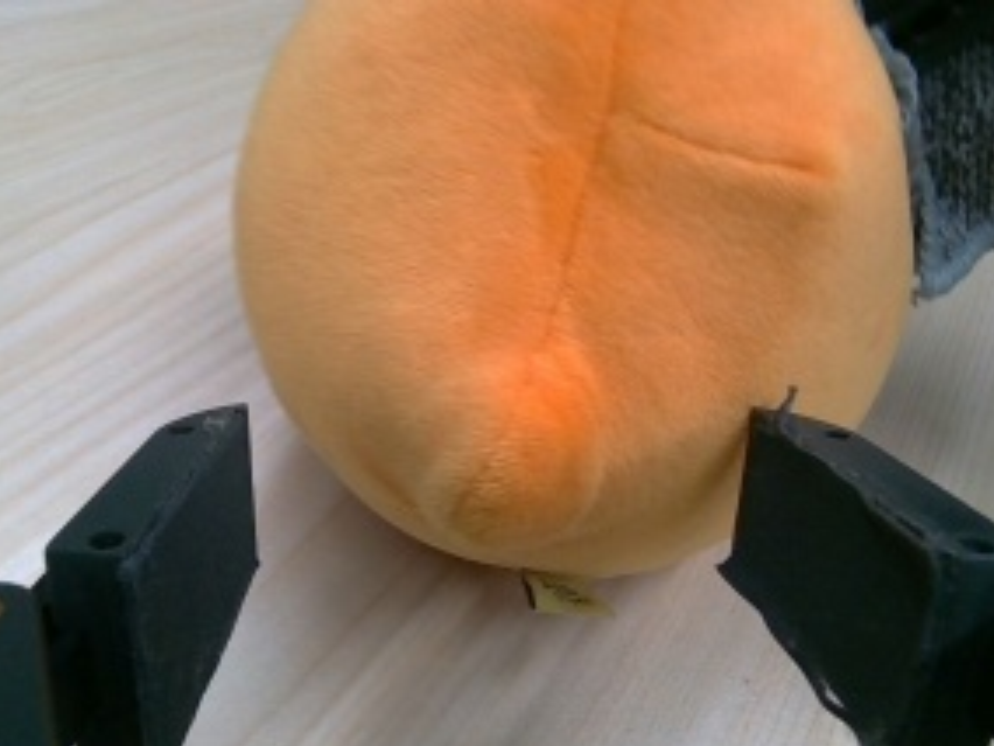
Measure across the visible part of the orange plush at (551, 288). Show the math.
Real size: about 9.2 cm
Endpoints: (243, 288), (908, 288)
Apparent size = 908 - 243 = 665 px
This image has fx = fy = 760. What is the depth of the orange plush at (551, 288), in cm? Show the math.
Distance = focal length * real size / apparent size = 760 * 9.2 / 665 = 10.5 cm
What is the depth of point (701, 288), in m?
0.102
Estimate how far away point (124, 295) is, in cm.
19.4
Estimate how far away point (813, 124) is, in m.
0.097
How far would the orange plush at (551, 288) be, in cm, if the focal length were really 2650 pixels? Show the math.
Distance = focal length * real size / apparent size = 2650 * 9.2 / 665 = 36.7 cm
